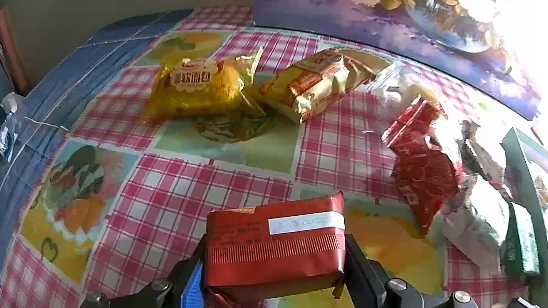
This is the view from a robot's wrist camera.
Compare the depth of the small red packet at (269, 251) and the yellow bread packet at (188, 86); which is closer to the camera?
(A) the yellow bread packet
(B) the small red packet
B
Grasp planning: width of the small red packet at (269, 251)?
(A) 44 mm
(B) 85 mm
A
